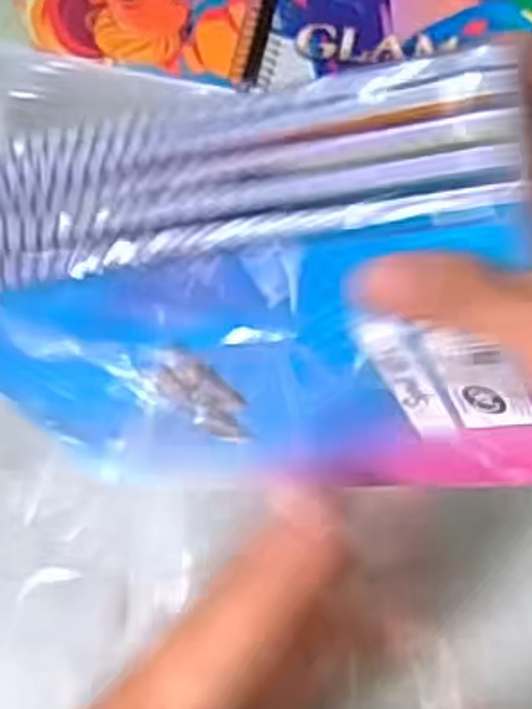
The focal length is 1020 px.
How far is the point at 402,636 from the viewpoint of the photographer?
48.9 centimetres

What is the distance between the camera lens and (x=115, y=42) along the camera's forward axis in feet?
1.858

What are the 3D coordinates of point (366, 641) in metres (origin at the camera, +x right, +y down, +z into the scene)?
(0.048, 0.135, 0.490)

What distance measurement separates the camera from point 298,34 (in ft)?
1.848

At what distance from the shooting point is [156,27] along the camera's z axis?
1.867 ft

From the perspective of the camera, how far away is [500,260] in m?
0.252

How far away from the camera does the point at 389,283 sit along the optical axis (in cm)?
25.1

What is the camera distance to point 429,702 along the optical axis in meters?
0.486

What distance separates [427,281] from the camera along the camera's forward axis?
25.0cm

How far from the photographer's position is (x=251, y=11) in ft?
1.875
